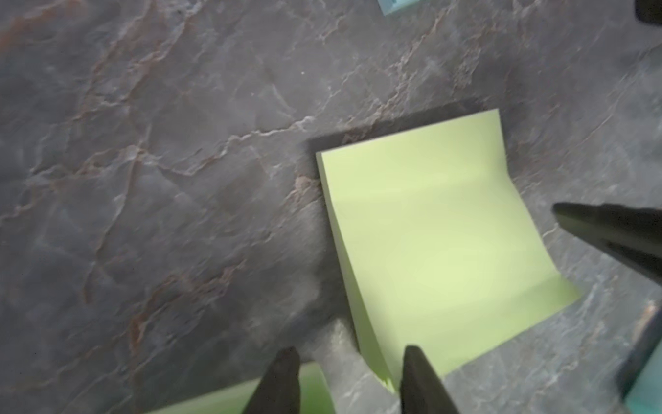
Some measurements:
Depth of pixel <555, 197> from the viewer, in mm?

about 153 millimeters

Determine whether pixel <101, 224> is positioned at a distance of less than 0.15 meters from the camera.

yes

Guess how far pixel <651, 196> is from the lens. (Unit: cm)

about 17.1 centimeters

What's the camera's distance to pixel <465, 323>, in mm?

about 125 millimeters

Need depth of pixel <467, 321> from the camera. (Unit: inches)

about 4.9 inches

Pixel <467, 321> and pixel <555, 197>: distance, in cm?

about 7.5 centimeters

